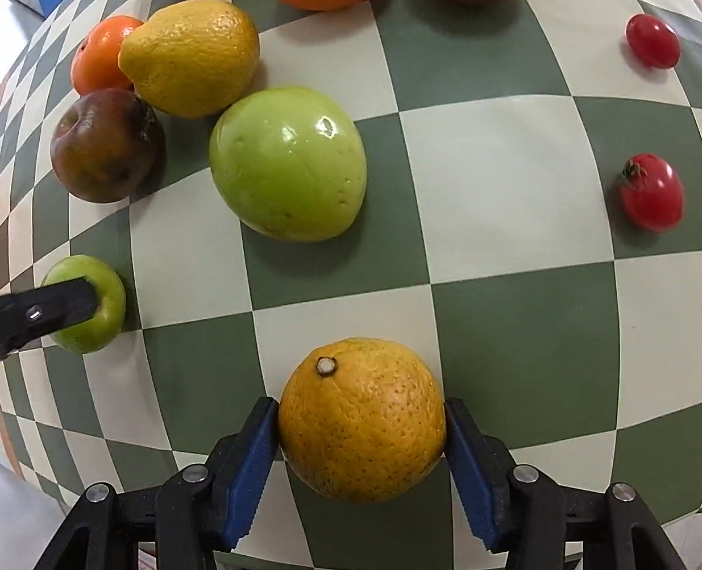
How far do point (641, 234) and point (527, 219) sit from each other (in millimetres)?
50

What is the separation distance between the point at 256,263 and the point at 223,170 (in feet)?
0.158

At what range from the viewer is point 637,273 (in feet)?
0.329

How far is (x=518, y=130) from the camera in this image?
0.111 metres

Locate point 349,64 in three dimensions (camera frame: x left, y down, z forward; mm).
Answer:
(1, -93, 127)

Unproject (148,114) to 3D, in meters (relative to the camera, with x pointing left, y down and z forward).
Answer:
(0.093, -0.080, 0.128)

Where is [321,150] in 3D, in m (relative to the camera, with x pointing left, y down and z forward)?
(0.009, -0.040, 0.097)

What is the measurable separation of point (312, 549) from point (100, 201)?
20.7cm

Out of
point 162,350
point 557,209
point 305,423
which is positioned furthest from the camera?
point 162,350

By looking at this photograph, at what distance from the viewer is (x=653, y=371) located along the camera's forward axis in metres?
0.099

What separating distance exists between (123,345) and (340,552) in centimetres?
16.1

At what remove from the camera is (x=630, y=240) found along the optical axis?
3.98 inches

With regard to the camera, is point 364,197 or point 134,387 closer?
point 364,197

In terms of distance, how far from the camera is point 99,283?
0.133m

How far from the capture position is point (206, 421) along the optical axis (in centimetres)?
15.2

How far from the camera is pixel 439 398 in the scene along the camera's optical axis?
3.80 inches

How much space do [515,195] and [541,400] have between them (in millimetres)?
76

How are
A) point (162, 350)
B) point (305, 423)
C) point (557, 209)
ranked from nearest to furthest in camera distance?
point (305, 423) → point (557, 209) → point (162, 350)

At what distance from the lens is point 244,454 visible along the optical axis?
0.253 feet

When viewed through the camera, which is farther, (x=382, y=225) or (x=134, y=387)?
(x=134, y=387)

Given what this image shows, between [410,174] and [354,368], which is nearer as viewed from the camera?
[354,368]

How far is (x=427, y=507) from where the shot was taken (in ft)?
0.407
